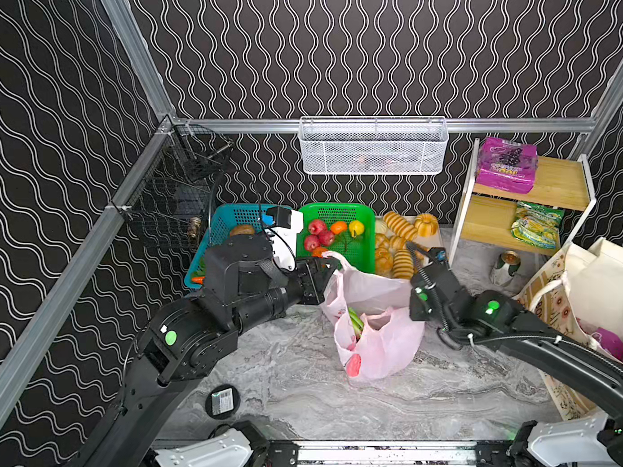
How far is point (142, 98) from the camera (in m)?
0.85
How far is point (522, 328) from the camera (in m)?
0.48
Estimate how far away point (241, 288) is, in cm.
38.5
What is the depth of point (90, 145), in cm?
67.1
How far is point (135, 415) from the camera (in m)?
0.36
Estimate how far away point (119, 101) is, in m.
0.76
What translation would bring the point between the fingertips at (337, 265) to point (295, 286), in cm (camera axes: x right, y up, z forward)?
-5.2, -2.9, -9.8
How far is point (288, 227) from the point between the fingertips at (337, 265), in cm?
11.9
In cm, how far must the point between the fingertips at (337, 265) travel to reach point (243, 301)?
20.1
